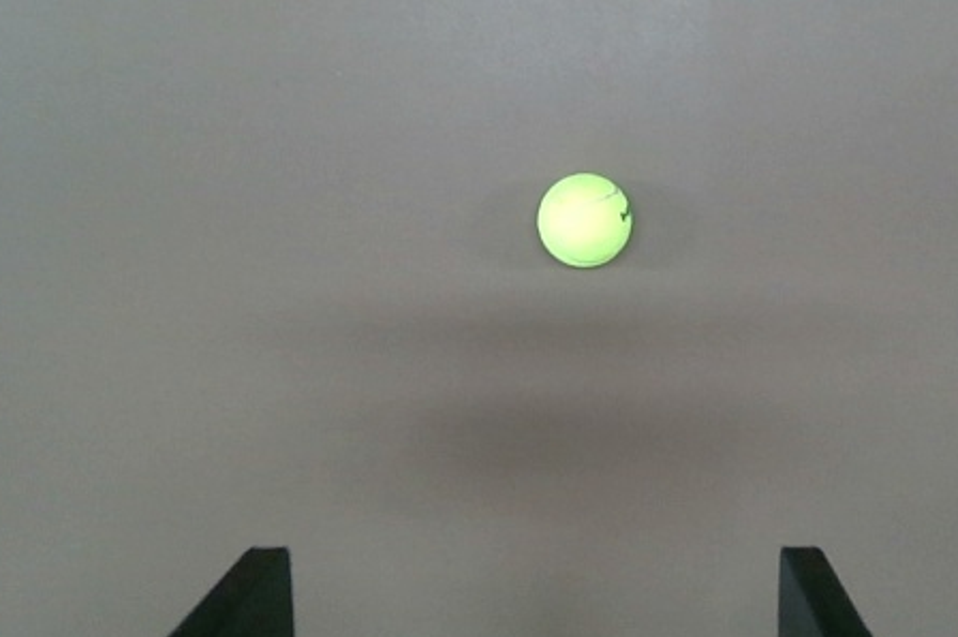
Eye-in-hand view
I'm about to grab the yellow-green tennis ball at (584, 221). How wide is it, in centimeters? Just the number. 6.6
